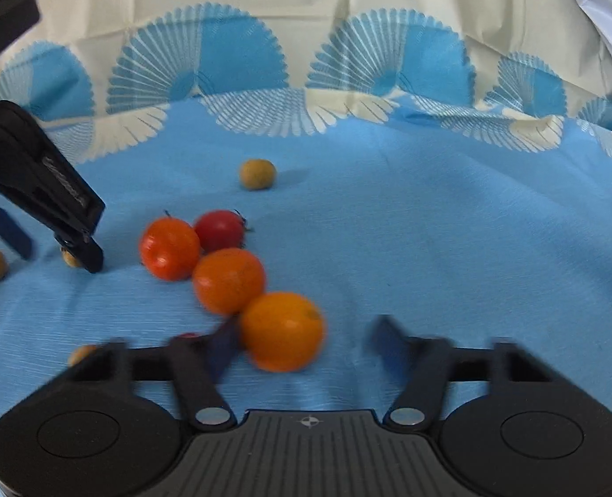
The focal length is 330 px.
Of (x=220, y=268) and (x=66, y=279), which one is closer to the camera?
(x=220, y=268)

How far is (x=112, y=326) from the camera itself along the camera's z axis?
0.509 ft

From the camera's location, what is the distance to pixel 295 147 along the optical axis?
313 mm

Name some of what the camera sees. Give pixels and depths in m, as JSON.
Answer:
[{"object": "orange fruit", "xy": [283, 330], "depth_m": 0.123}, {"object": "red tomato", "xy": [220, 229], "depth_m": 0.192}]

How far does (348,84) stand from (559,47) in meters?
0.453

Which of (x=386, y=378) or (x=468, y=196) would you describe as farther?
(x=468, y=196)

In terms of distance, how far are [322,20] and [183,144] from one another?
261 mm

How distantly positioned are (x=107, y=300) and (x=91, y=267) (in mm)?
30

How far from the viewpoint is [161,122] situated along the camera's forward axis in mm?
370

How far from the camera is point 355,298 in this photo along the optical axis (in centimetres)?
17.3

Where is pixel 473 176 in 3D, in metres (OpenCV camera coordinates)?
(0.135, -0.058, 0.238)

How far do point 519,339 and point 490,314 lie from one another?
0.074ft

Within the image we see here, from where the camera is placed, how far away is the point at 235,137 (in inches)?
13.31

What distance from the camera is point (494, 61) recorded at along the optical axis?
0.397 metres

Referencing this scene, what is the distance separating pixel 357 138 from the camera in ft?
1.052

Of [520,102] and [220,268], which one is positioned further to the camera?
[520,102]

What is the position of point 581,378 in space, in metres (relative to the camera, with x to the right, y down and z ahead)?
(0.146, 0.070, 0.119)

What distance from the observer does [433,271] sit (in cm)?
18.8
